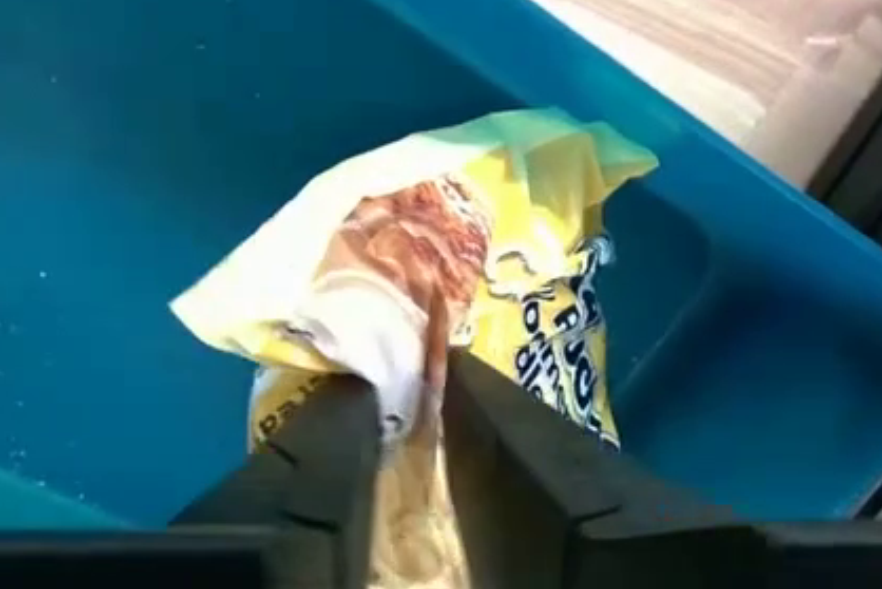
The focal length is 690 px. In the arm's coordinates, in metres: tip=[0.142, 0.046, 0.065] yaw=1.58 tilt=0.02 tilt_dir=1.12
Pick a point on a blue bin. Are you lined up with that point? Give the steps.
Blue bin: at (26, 87)
Going straight down, the gripper lands at: (424, 390)
Gap right in the image ≈ -0.088 m
Gap up in the image ≈ 0.039 m
Image right, in the arm's axes = (cos(yaw), sin(yaw)) = (cos(1.58), sin(1.58)) = (-0.009, 1.000)
Image up, in the arm's axes = (-sin(yaw), cos(yaw)) = (-1.000, -0.009)
Move = gap right × image right + gap up × image up = -0.088 × (-0.009, 1.000) + 0.039 × (-1.000, -0.009) = (-0.038, -0.088) m
New position = tip + move = (0.142, 0.046) + (-0.038, -0.088) = (0.104, -0.042) m
Length of the move = √((-0.038)² + (-0.088)²) = 0.096 m
Lined up (within 0.02 m)? 0.096 ≥ 0.02, so no
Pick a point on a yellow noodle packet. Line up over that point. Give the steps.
Yellow noodle packet: at (437, 245)
Going straight down, the gripper lands at: (424, 390)
Gap right in the image ≈ 0.001 m
Gap up in the image ≈ 0.024 m
Image right, in the arm's axes = (cos(yaw), sin(yaw)) = (cos(1.58), sin(1.58)) = (-0.009, 1.000)
Image up, in the arm's axes = (-sin(yaw), cos(yaw)) = (-1.000, -0.009)
Move = gap right × image right + gap up × image up = 0.001 × (-0.009, 1.000) + 0.024 × (-1.000, -0.009) = (-0.024, 0.001) m
New position = tip + move = (0.142, 0.046) + (-0.024, 0.001) = (0.118, 0.047) m
Length of the move = √((-0.024)² + 0.001²) = 0.024 m
Already lined up (within 0.02 m)? 0.024 ≥ 0.02, so no
